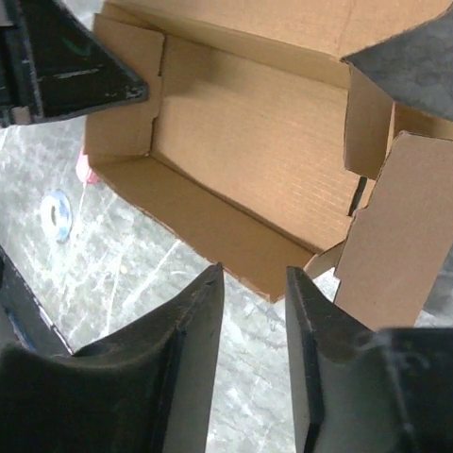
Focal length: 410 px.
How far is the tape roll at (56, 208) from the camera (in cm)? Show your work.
Physical size ~ 5.2 cm
Edges: (52, 191), (59, 242)
Apparent size = sqrt((59 - 52)**2 + (242 - 191)**2) = 51 px
Distance from the camera = focal length * physical size / apparent size = 410 * 5.2 / 51 = 41.8 cm
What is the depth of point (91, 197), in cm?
37.2
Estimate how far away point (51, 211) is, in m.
0.420
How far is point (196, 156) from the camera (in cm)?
28.1
